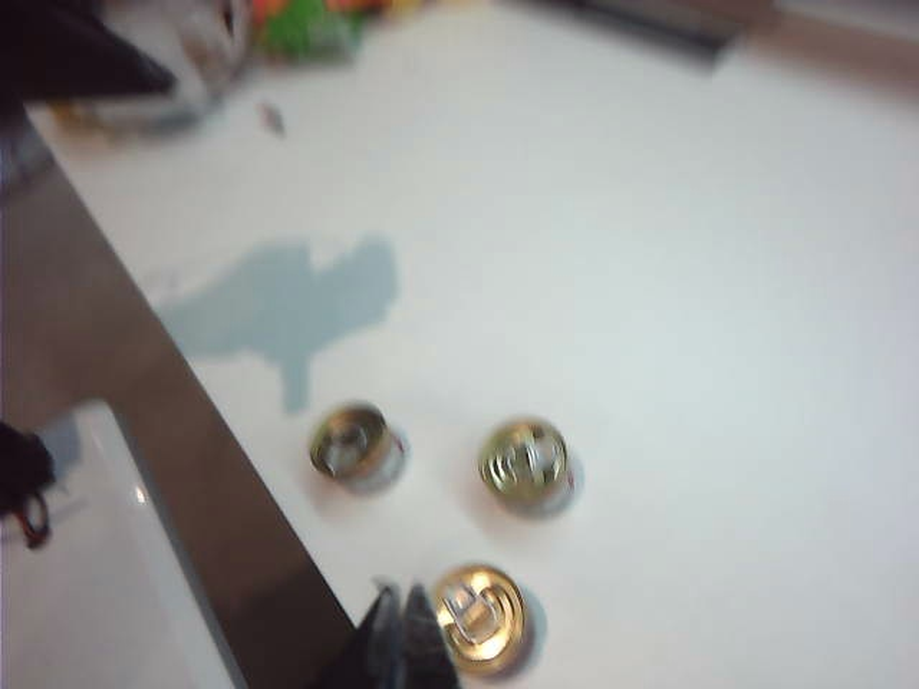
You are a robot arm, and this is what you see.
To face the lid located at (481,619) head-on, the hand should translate 1.3 cm to the right and 21.5 cm down.
